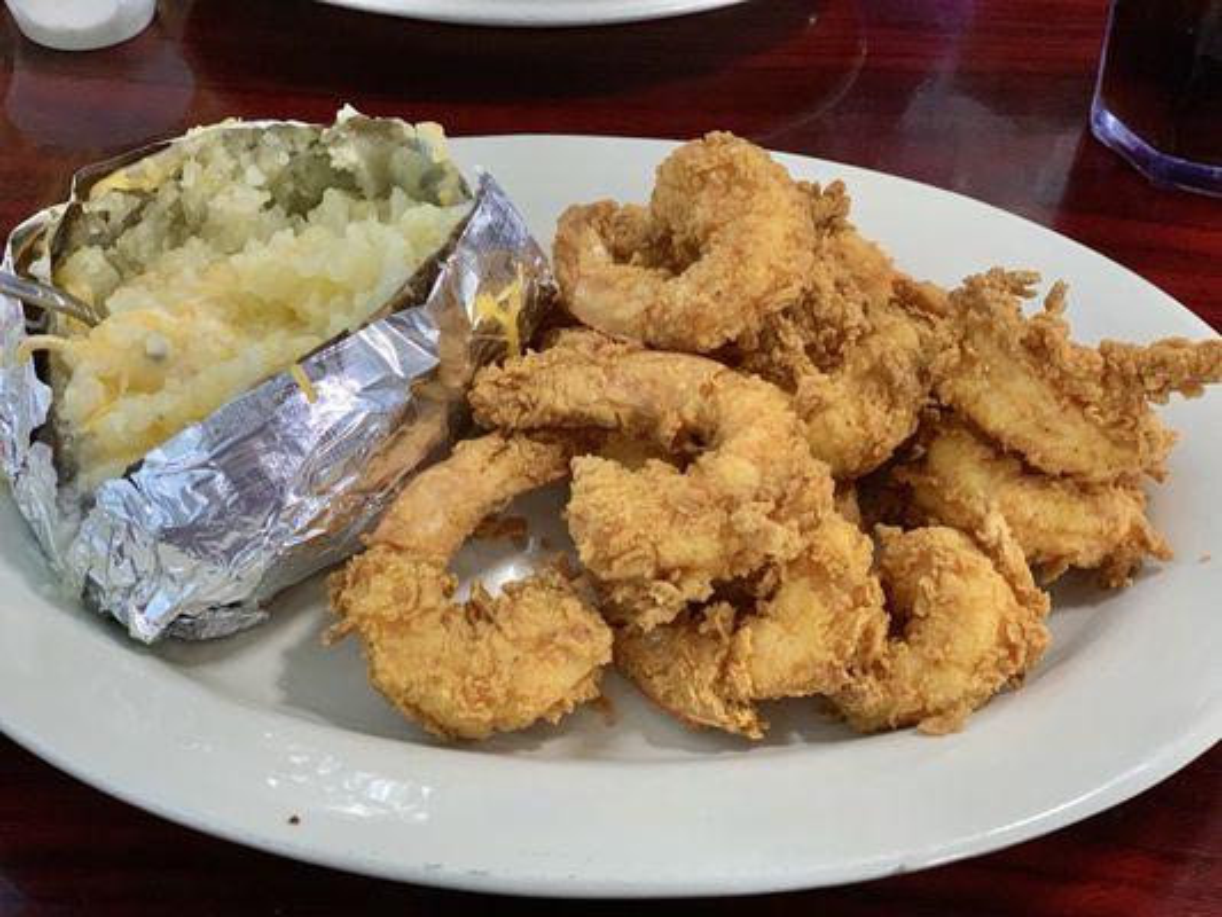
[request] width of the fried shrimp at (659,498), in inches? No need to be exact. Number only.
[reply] 2
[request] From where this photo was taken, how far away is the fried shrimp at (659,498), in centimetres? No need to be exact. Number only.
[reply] 42
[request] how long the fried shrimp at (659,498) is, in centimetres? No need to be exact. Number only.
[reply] 7
